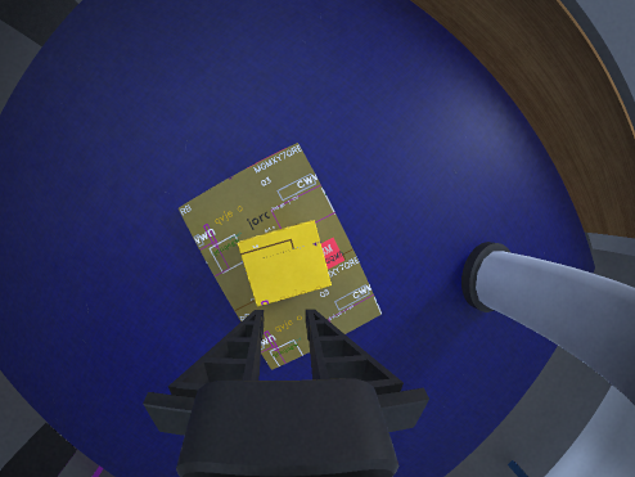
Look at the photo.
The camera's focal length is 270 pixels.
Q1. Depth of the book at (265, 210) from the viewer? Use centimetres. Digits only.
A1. 25.6

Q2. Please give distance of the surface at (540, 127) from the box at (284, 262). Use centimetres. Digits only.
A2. 56.5

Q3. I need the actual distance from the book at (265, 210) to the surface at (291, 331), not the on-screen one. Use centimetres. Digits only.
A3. 12.6

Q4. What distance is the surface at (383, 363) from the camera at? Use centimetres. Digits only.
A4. 30.1

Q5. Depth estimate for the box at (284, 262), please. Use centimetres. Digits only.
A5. 23.2

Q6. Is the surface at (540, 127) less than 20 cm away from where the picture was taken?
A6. Nope.

